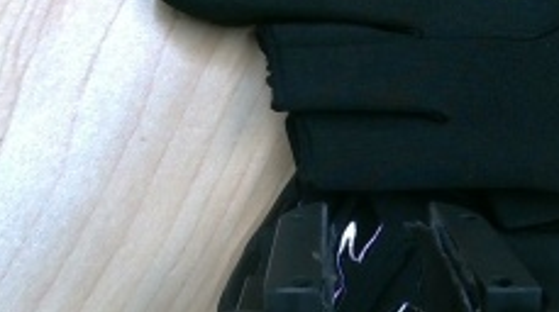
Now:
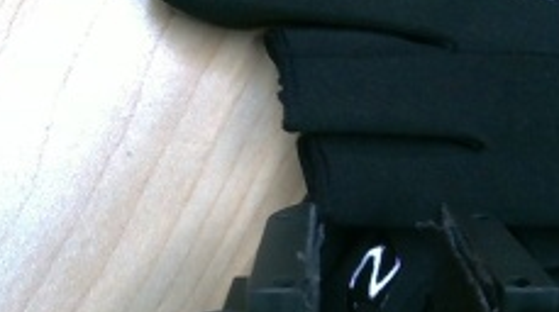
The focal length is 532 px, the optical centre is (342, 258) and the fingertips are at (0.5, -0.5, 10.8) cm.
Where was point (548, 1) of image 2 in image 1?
out of view
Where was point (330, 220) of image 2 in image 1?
[318, 187]
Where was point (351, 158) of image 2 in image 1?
[331, 132]
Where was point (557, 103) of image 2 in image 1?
[515, 78]
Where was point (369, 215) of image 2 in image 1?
[349, 181]
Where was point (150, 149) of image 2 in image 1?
[161, 134]
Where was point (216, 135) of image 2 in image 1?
[217, 120]
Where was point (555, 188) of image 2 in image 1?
[515, 152]
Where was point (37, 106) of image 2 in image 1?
[64, 100]
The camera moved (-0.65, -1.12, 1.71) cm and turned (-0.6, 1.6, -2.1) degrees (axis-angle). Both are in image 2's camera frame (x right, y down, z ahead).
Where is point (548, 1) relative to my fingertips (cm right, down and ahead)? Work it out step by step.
In image 1: out of view, so can't triangulate
Depth ~ 12.7 cm
Right of the camera = (x - centre x) * depth / focal length = (548 - 342) * 12.7 / 532 = 4.9 cm
Down from the camera = (y - centre y) * depth / focal length = (1 - 258) * 12.7 / 532 = -6.1 cm
From the fingertips = (right, down, depth) - fingertips = (4.9, -6.1, 12.7) - (0.5, -0.5, 10.8) = (4.4, -5.6, 1.9) cm
Would closing now pinch that exact spot? no
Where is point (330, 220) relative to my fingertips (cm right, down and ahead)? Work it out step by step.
In image 1: (318, 187)
Lens distortion: small
Corrected for the turn = (318, 187) rotated by (0.6, -1.6, 2.1) degrees = (306, 180)
Disparity in y = 180 - 220 = -40 px
Pixels from centre = 180 - 258 = -78 px
Depth = (focal length * move down - pixels from centre * move ahead) / disparity = (532 * (-1.12) - (-78) * 1.71) / (-40) = (-595.84 - (-133.38)) / (-40) = -462.46 / (-40) = 11.6 cm
Right of the camera = (x - centre x) * depth / focal length = (330 - 342) * 11.6 / 532 = -0.3 cm
Down from the camera = (y - centre y) * depth / focal length = (220 - 258) * 11.6 / 532 = -0.8 cm
From the fingertips = (right, down, depth) - fingertips = (-0.3, -0.8, 11.6) - (0.5, -0.5, 10.8) = (-0.8, -0.3, 0.8) cm
Would closing now pinch that exact spot? maybe
